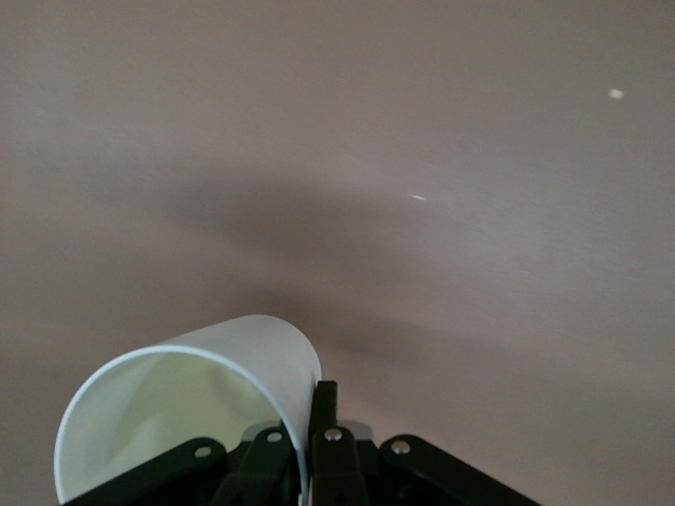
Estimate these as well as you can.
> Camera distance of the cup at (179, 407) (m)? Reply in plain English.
It's about 0.172 m away.
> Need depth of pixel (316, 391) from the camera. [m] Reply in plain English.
Pixel (316, 391) sits about 0.149 m away.
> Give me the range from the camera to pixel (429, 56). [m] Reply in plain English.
0.246 m from the camera.
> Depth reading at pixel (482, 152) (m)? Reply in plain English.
Approximately 0.248 m.
